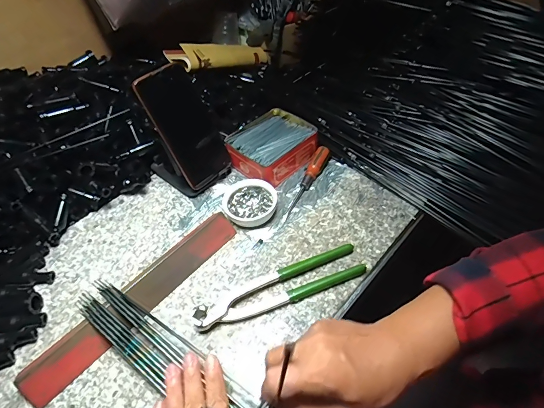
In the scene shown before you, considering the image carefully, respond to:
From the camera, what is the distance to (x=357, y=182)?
1.763ft

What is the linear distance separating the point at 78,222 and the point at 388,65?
53.9 cm

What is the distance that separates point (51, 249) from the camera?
1.628ft

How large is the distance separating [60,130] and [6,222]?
15.3cm

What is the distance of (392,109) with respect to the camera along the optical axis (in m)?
0.56

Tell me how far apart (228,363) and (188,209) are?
224 millimetres

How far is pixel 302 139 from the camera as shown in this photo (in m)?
0.54

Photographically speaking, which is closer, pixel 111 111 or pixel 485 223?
pixel 485 223

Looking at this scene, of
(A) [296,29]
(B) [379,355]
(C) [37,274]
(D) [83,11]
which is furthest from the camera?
(A) [296,29]

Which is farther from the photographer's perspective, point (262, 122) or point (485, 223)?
point (262, 122)

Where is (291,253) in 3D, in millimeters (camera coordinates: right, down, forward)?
(26, 61, 459)

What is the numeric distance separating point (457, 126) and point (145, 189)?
48.0 centimetres

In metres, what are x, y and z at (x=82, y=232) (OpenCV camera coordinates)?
(-0.261, 0.038, 0.513)

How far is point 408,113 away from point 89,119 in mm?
500

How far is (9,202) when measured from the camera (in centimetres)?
47.0

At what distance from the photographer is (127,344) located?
38.5 centimetres

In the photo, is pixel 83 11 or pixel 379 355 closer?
pixel 379 355

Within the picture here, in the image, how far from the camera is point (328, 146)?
576mm

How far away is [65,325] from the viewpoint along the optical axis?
1.391ft

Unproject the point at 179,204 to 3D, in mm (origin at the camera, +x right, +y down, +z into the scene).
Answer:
(-134, -1, 534)

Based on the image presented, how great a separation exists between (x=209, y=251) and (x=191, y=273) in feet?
0.11

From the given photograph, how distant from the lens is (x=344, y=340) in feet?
1.01

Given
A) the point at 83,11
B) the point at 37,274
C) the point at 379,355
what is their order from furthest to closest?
the point at 83,11
the point at 37,274
the point at 379,355
